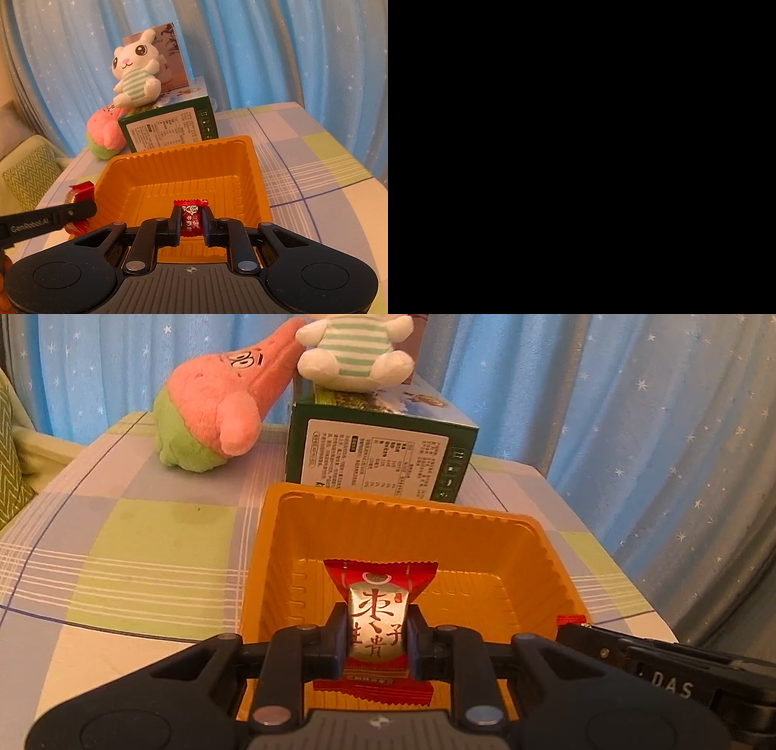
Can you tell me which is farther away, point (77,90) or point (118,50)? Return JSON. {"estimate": "point (77,90)"}
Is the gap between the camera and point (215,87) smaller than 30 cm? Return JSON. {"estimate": false}
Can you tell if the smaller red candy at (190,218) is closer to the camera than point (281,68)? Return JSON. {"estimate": true}
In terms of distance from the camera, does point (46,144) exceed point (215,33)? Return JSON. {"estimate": true}
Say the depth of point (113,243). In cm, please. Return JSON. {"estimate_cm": 7.0}
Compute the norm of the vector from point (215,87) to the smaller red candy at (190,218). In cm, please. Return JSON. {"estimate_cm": 55.1}
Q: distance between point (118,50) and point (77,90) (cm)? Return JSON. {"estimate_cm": 65.8}
